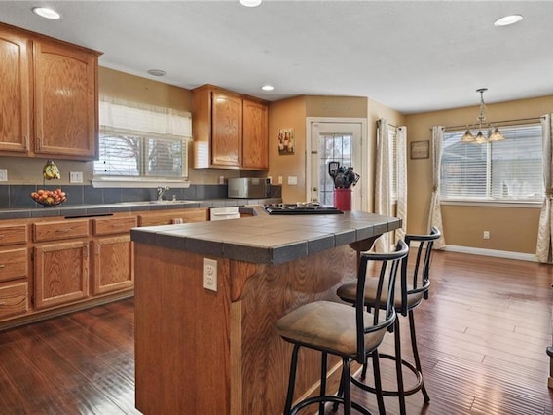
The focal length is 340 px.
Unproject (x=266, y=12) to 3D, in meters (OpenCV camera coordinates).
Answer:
(-0.08, -1.51, 2.63)

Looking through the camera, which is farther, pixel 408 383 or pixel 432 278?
pixel 432 278

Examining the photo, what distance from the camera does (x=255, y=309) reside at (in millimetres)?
1456

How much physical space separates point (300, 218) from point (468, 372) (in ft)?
4.69

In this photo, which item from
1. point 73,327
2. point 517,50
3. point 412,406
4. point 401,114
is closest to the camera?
point 412,406

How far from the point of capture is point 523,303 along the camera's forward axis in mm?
3334

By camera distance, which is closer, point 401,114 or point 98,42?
point 98,42

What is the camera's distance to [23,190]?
126 inches

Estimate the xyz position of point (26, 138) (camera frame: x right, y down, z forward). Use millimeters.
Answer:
(-2172, -597, 2934)

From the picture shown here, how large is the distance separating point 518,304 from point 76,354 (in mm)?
3835

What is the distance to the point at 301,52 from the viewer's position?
3424 millimetres

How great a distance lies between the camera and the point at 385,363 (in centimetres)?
223

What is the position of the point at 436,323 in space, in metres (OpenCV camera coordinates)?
(1.34, 0.98, 2.86)

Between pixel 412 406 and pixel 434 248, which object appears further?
pixel 434 248

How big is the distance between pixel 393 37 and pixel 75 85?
3013mm

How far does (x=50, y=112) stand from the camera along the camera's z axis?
3.07 metres

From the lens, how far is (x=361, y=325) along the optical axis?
115 cm

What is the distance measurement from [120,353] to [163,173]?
100 inches

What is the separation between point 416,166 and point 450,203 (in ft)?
2.95

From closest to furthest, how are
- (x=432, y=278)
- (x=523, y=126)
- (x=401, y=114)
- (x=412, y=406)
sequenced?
(x=412, y=406)
(x=432, y=278)
(x=523, y=126)
(x=401, y=114)

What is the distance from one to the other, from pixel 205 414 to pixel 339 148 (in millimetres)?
4318

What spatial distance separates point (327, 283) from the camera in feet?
6.44

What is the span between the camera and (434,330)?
2.73m
